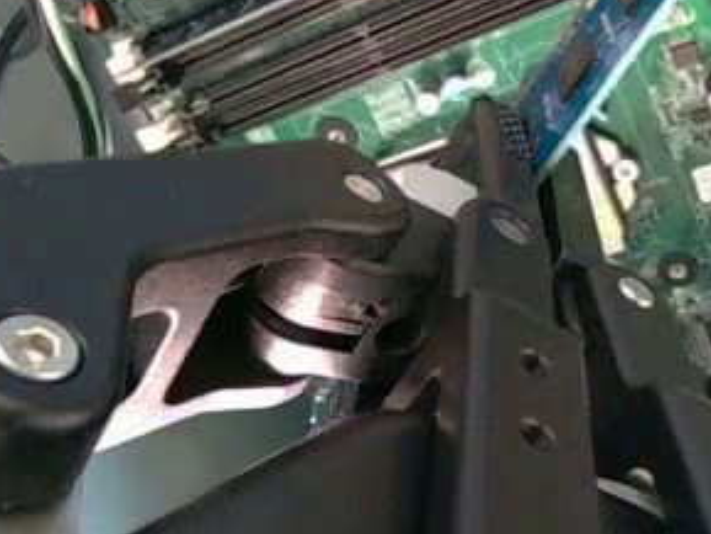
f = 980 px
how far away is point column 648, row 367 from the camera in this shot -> ~11.2 centimetres.
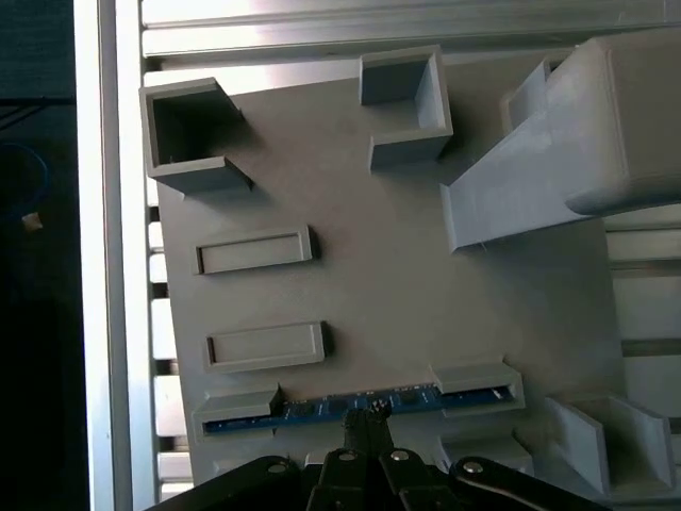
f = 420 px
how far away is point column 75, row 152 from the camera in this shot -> ~104.7 centimetres.
